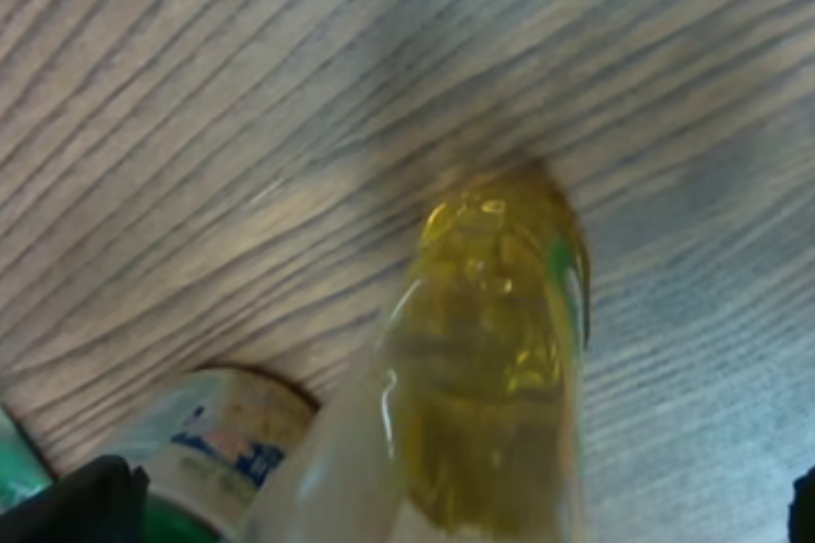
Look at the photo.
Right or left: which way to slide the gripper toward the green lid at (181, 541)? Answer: left
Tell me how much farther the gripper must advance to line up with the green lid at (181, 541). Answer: 42 mm
